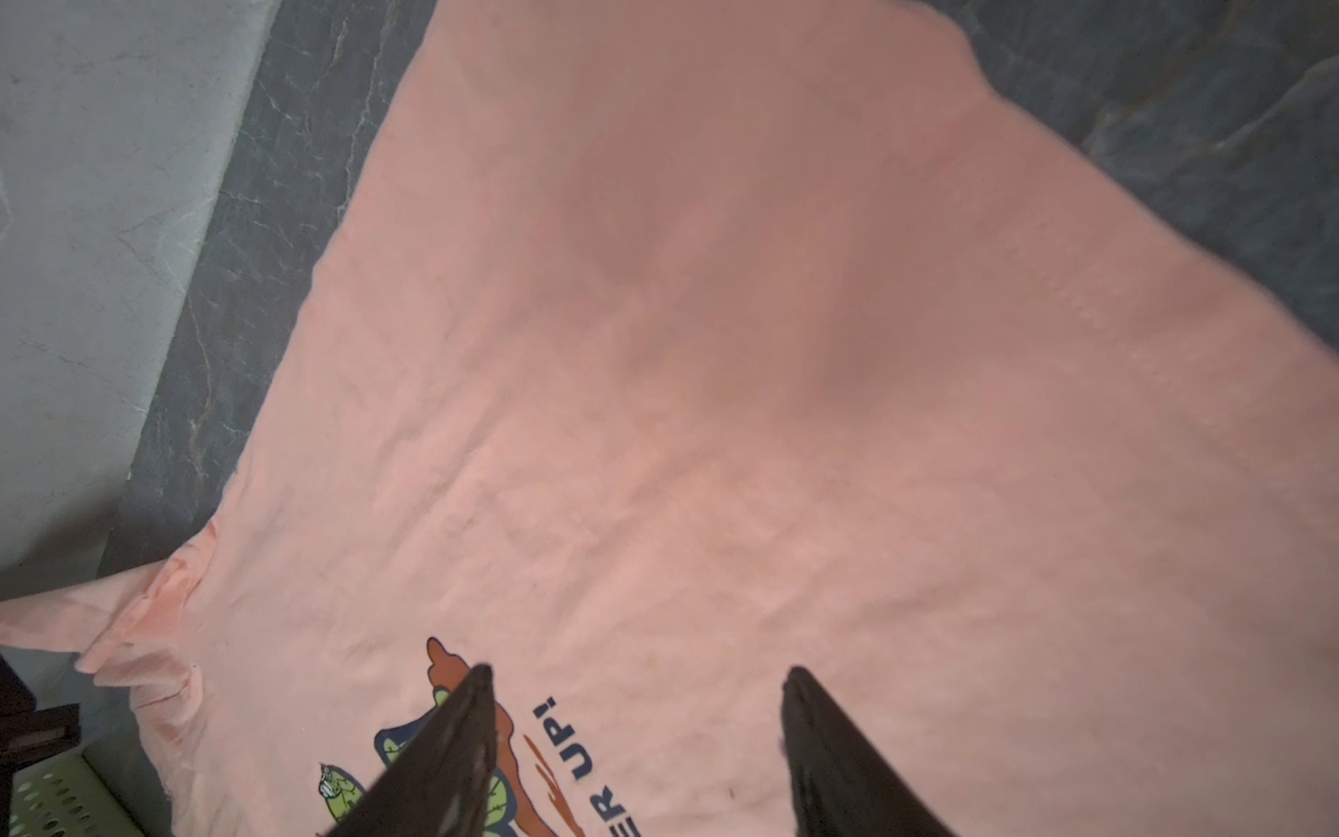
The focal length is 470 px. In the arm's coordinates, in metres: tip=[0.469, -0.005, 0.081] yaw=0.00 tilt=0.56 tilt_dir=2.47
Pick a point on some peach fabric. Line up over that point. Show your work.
Peach fabric: at (755, 373)
Where the gripper would land: (723, 558)
Gap right in the picture ~ 0.009 m
Gap up in the picture ~ 0.057 m
Picture right, in the arm's axes = (cos(yaw), sin(yaw)) = (cos(0.00), sin(0.00)) = (1.000, 0.000)
Picture up, in the arm's axes = (-sin(yaw), cos(yaw)) = (0.000, 1.000)
Move = gap right * picture right + gap up * picture up = 0.009 * (1.000, 0.000) + 0.057 * (0.000, 1.000) = (0.009, 0.057) m
New position = tip + move = (0.469, -0.005) + (0.009, 0.057) = (0.478, 0.052) m
Distance to move = sqrt(0.009**2 + 0.057**2) = 0.058 m
Lined up before moving (within 0.02 m)? 0.058 >= 0.02, so no
